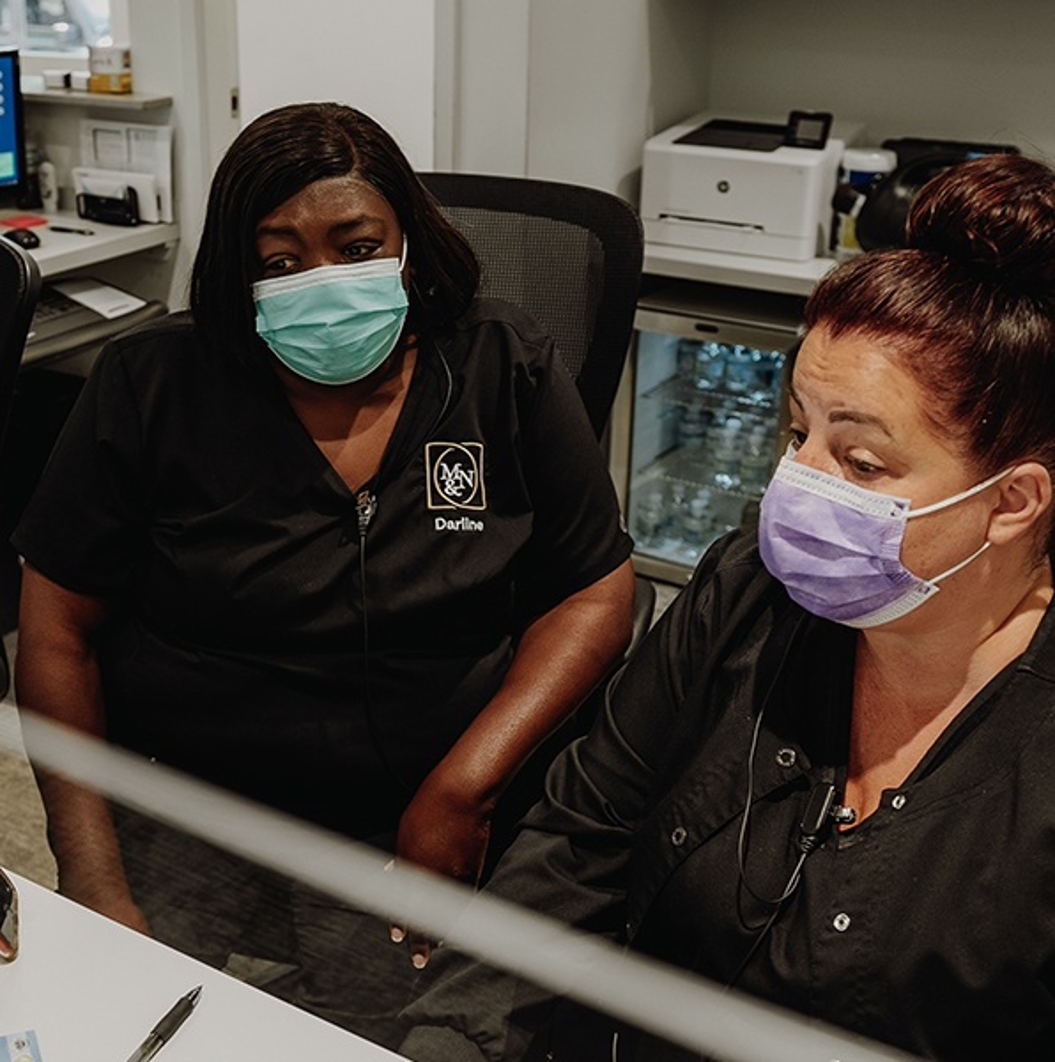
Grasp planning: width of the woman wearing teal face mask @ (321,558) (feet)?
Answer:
1.9 feet.
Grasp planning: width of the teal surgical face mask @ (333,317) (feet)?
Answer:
0.5 feet.
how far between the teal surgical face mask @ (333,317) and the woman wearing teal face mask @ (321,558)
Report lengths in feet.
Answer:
0.7 feet.
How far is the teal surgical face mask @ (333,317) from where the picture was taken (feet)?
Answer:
6.4 feet.
